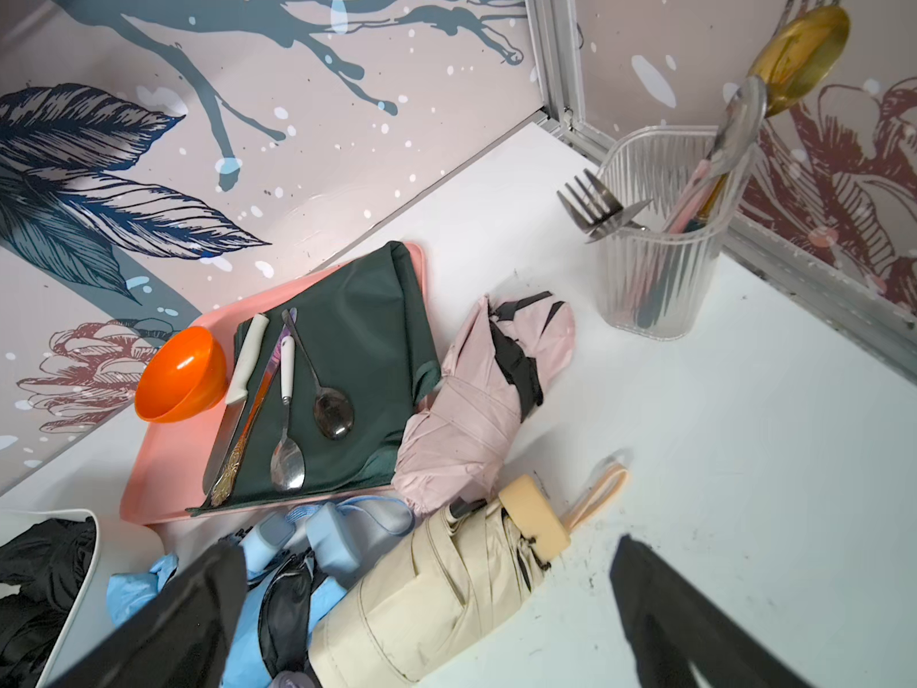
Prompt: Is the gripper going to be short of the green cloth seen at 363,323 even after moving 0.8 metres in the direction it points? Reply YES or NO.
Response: NO

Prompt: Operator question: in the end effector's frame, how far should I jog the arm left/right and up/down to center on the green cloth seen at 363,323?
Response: Shift 2.7 inches to the left and 3.3 inches down.

